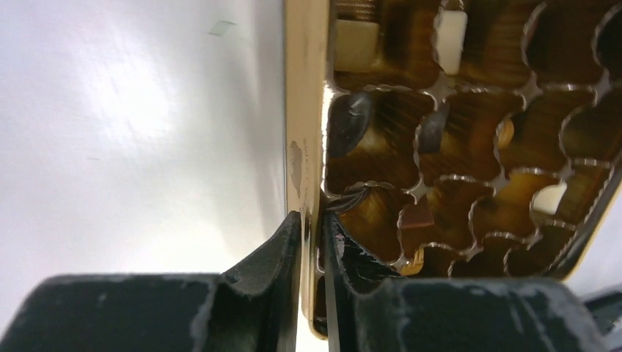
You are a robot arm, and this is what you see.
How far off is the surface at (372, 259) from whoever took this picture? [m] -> 0.088 m
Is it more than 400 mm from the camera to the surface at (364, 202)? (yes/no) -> No
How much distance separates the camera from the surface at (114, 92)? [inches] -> 5.4 in
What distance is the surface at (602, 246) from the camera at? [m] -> 0.305 m
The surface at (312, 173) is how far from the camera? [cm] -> 12.2 cm
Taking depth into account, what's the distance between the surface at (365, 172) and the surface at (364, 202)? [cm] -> 1.7 cm
